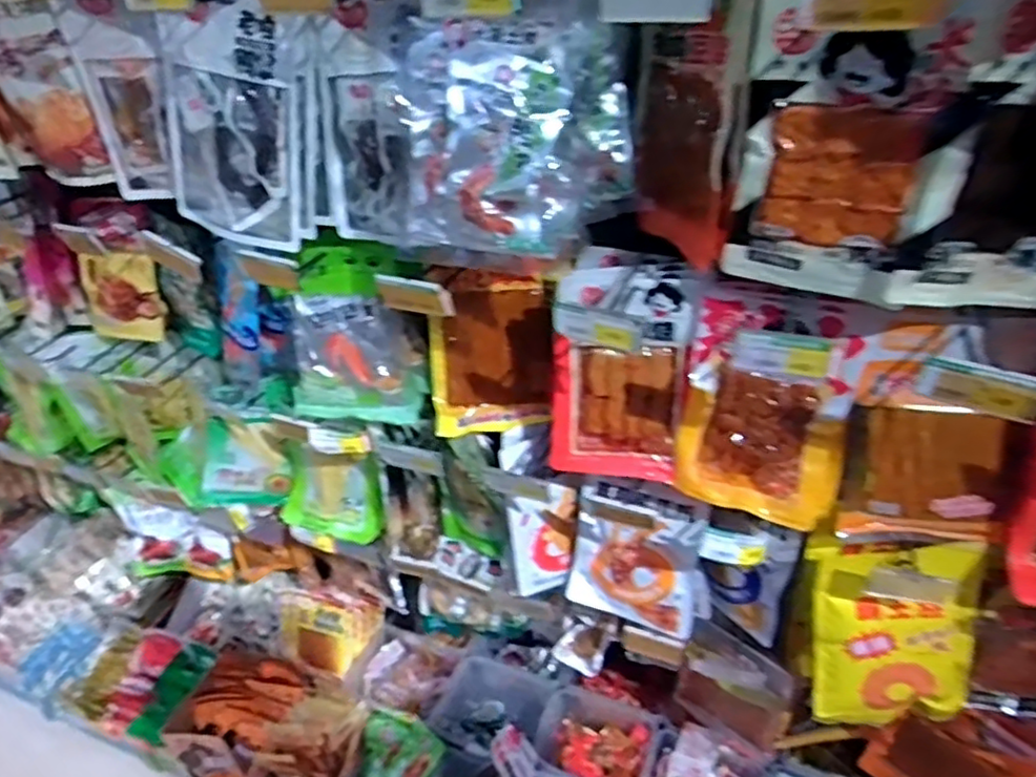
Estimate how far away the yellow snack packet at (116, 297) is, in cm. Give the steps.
Edge pixels: (87, 304), (165, 304)
Actual span ≈ 13.1 cm
Apparent span = 165 - 87 = 78 px
Focal length ≈ 690 px
Depth = focal length × actual span / apparent span = 690 × 13.1 / 78 = 115.9 cm
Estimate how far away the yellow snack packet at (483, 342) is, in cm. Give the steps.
Edge pixels: (489, 271), (489, 432)
Actual span ≈ 22.9 cm
Apparent span = 432 - 271 = 161 px
Depth = focal length × actual span / apparent span = 690 × 22.9 / 161 = 98.1 cm
